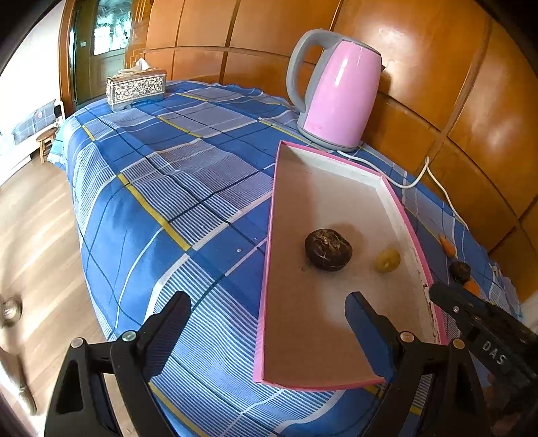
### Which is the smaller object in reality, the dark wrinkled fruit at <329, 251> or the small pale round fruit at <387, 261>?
The small pale round fruit.

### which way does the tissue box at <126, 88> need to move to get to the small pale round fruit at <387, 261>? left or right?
Right.

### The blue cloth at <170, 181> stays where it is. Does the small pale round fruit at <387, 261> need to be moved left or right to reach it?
Left.

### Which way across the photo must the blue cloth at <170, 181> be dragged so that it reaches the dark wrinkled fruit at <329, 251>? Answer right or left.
Right.

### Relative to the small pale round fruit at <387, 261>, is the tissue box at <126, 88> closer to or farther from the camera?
Farther.

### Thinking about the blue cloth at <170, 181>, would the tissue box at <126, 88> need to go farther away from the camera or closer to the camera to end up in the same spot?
Closer.

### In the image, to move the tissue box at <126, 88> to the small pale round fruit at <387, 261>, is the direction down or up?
Down.

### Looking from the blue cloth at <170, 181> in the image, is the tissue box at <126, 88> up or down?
Up.

